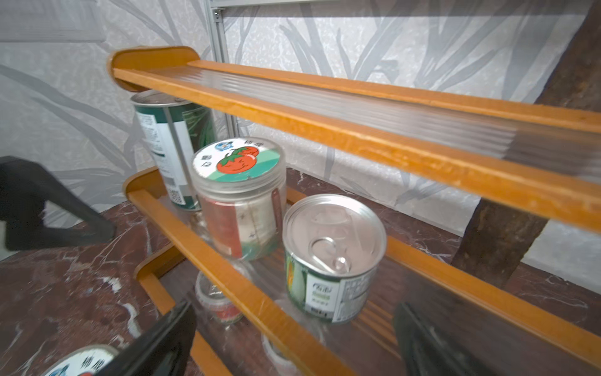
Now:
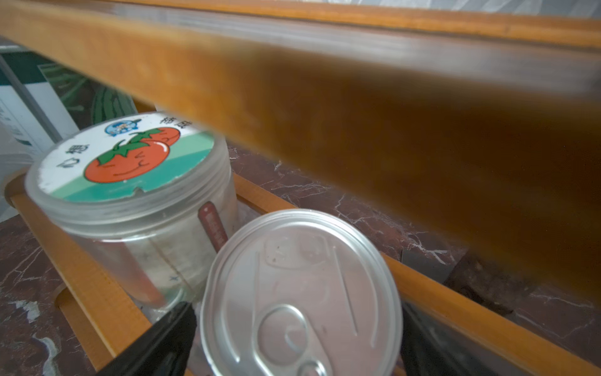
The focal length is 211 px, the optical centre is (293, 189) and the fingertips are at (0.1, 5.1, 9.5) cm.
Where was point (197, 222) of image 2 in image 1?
[270, 199]
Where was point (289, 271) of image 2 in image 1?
[325, 224]
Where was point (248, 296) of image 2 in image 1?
[304, 233]
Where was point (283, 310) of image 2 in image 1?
[323, 240]
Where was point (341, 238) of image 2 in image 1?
[354, 210]
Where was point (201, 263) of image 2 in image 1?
[268, 227]
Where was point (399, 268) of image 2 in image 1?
[397, 245]
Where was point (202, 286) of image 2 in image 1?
[265, 245]
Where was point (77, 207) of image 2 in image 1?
[221, 184]
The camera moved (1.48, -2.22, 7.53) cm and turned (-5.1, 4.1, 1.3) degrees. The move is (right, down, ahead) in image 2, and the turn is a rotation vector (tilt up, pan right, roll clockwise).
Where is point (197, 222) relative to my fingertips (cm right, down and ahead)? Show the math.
In image 1: (270, 199)
Lens distortion: small
Corrected for the turn = (270, 199) rotated by (5.1, -4.1, -1.3) degrees = (255, 181)
Disparity in x = 255 - 197 = 58 px
Pixels from centre = 255 - 293 = -38 px
Depth = (focal length * move right - pixels from centre * move ahead) / disparity = (211 * 1.48 - (-38) * 7.53) / 58 = (312.28 - (-286.14)) / 58 = 598.42 / 58 = 10.3 cm
Right of the camera = (x - centre x) * depth / focal length = (197 - 293) * 10.3 / 211 = -4.7 cm
Down from the camera = (y - centre y) * depth / focal length = (222 - 189) * 10.3 / 211 = 1.6 cm
From the fingertips = (right, down, depth) - fingertips = (-4.7, 1.6, 10.3) - (0.1, 5.1, 9.5) = (-4.8, -3.5, 0.8) cm
Between the fingers? no
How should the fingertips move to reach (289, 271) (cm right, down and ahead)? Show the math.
In image 1: (325, 224)
Lens distortion: small
Corrected for the turn = (325, 224) rotated by (5.1, -4.1, -1.3) degrees = (310, 204)
Disparity in y = 204 - 271 = -67 px
Pixels from centre = 204 - 189 = 15 px
Depth = (focal length * move down - pixels from centre * move ahead) / disparity = (211 * (-2.22) - 15 * 7.53) / (-67) = (-468.42 - 112.95) / (-67) = -581.37 / (-67) = 8.7 cm
Right of the camera: about -0.2 cm
Down from the camera: about 3.1 cm
From the fingertips = (right, down, depth) - fingertips = (-0.2, 3.1, 8.7) - (0.1, 5.1, 9.5) = (-0.3, -2.0, -0.8) cm
Between the fingers? no
